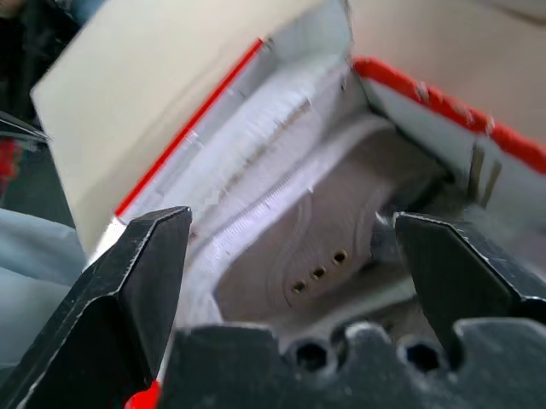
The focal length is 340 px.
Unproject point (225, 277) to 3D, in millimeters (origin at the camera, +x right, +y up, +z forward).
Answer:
(-22, -37, 173)

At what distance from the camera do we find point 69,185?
38.3cm

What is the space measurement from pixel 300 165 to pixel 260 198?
0.028 m

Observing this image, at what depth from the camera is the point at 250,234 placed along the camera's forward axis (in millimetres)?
171

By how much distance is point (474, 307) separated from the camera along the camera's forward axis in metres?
0.067

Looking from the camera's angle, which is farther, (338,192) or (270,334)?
(338,192)

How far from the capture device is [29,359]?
0.051m

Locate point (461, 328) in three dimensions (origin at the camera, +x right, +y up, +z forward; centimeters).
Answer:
(3.1, -2.0, 5.3)

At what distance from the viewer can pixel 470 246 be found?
2.73 inches

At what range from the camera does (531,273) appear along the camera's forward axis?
6.3 centimetres

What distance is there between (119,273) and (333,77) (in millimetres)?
142

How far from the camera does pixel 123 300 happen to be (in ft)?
0.191

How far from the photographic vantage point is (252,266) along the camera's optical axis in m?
0.172

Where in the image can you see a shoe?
(328, 256)

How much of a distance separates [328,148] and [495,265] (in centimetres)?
12.4

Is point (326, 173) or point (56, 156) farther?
point (56, 156)

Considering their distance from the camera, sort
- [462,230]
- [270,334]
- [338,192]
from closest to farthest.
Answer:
[270,334] → [462,230] → [338,192]
